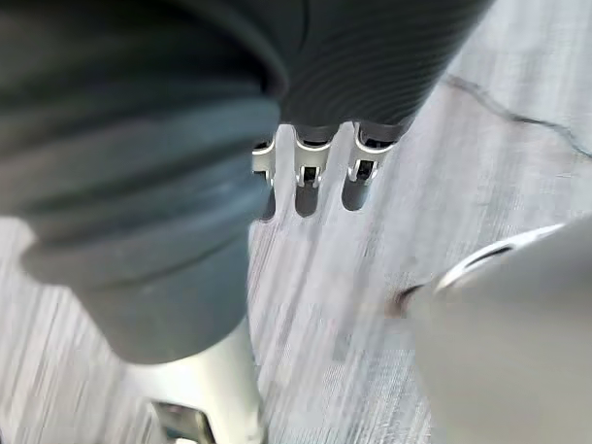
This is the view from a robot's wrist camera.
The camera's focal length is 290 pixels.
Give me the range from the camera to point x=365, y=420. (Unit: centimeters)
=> About 49.5 centimeters
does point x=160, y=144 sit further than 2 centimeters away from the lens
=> Yes
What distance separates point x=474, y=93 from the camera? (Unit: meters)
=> About 0.528 meters
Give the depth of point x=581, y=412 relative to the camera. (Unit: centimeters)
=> About 14.8 centimeters
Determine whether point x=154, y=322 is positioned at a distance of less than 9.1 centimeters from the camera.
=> Yes
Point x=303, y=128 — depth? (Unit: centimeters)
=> About 10.3 centimeters
